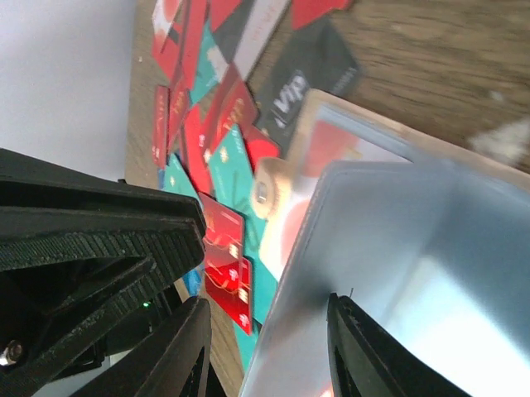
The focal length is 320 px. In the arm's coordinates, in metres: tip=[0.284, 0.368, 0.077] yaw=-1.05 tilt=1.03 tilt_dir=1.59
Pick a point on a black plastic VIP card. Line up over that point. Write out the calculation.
Black plastic VIP card: at (317, 59)
Spot straight below the gripper: (287, 310)
Offset right in the image: about -0.039 m (measured parallel to the ground, though from here the point appears right of the landing spot)
Offset up in the image: about 0.102 m
Image right, in the arm's axes = (cos(yaw), sin(yaw)) = (cos(-1.05), sin(-1.05)) = (0.498, -0.867)
Image up, in the arm's axes = (-sin(yaw), cos(yaw)) = (0.867, 0.498)
Move = offset right * image right + offset up * image up = -0.039 * (0.498, -0.867) + 0.102 * (0.867, 0.498) = (0.069, 0.085) m
Target = tip + move = (0.284, 0.368) + (0.069, 0.085) = (0.353, 0.453) m
Length of the move = sqrt(0.069^2 + 0.085^2) = 0.109 m
Lined up before moving (within 0.02 m)? 0.109 >= 0.02, so no
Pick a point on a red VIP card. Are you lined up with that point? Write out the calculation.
Red VIP card: at (161, 91)
Spot straight below the gripper: (287, 310)
Offset right in the image: about -0.287 m
Offset up in the image: about 0.151 m
Image right, in the arm's axes = (cos(yaw), sin(yaw)) = (cos(-1.05), sin(-1.05)) = (0.498, -0.867)
Image up, in the arm's axes = (-sin(yaw), cos(yaw)) = (0.867, 0.498)
Move = offset right * image right + offset up * image up = -0.287 * (0.498, -0.867) + 0.151 * (0.867, 0.498) = (-0.012, 0.324) m
Target = tip + move = (0.284, 0.368) + (-0.012, 0.324) = (0.272, 0.692) m
Length of the move = sqrt((-0.012)^2 + 0.324^2) = 0.324 m
Lined up (within 0.02 m)? 0.324 >= 0.02, so no
